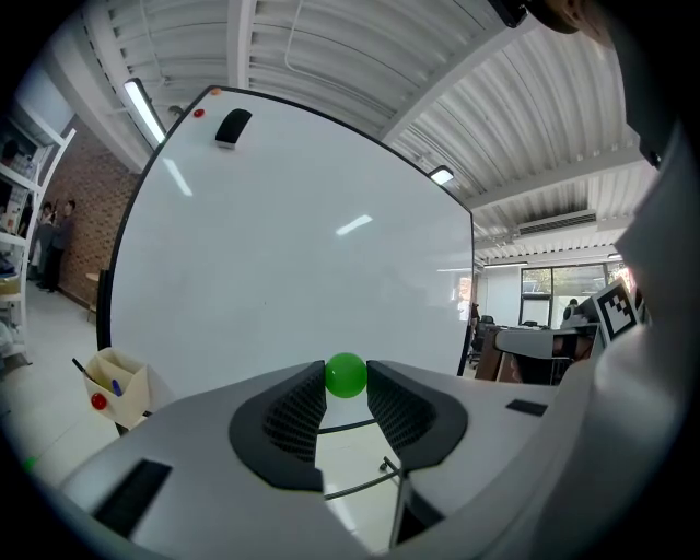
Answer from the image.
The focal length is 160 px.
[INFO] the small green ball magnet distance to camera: 10 centimetres.
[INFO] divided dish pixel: Not visible.
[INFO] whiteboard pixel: <295, 251>
